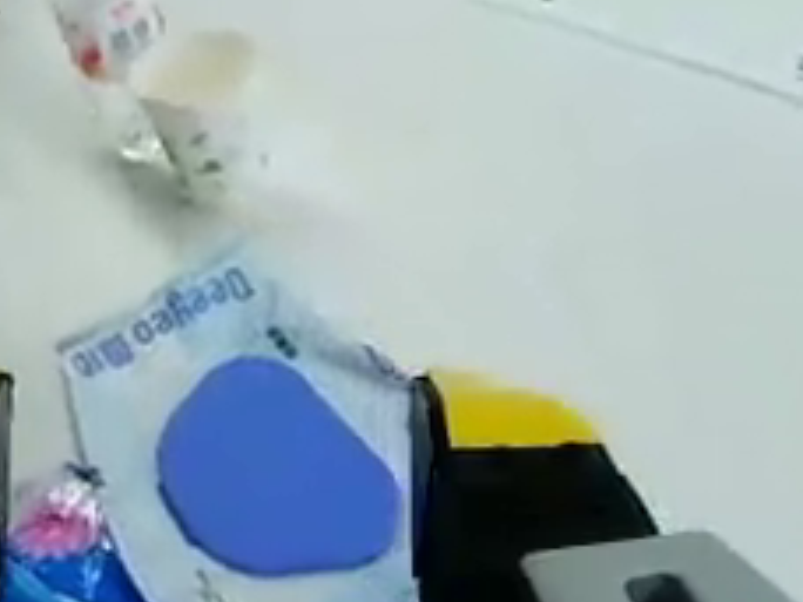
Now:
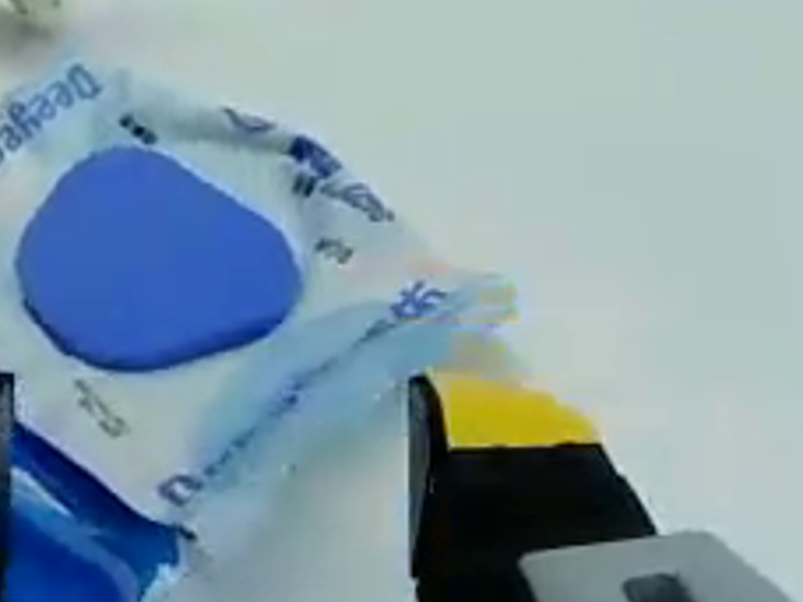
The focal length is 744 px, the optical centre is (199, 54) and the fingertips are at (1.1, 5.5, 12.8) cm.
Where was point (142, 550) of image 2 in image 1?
out of view
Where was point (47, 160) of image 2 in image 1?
[195, 352]
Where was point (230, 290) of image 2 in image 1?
[341, 519]
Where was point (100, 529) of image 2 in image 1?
out of view
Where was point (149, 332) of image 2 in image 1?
[267, 541]
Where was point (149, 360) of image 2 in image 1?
[264, 567]
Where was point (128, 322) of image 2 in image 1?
[250, 527]
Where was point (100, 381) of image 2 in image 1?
[219, 577]
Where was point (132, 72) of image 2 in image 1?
[283, 284]
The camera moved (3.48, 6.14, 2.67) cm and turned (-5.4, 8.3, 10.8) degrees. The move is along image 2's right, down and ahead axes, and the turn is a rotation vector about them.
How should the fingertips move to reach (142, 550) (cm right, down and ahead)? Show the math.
Match in image 1: out of view, so can't triangulate
Depth ≈ 14.3 cm
Right of the camera ≈ -1.3 cm
Down from the camera ≈ 11.4 cm
Offset = (right, down, depth) - fingertips = (-1.3, 11.4, 14.3) - (1.1, 5.5, 12.8) = (-2.4, 5.9, 1.5) cm
Between the fingers? no
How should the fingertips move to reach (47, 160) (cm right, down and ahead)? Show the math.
Match in image 1: (195, 352)
Lens distortion: too large to triangulate
Depth ≈ 29.2 cm
Right of the camera = (x - centre x) · depth / focal length = (47 - 199) · 29.2 / 744 = -6.0 cm
Down from the camera = (y - centre y) · depth / focal length = (160 - 54) · 29.2 / 744 = 4.2 cm
Offset = (right, down, depth) - fingertips = (-6.0, 4.2, 29.2) - (1.1, 5.5, 12.8) = (-7.1, -1.3, 16.4) cm
Between the fingers? no
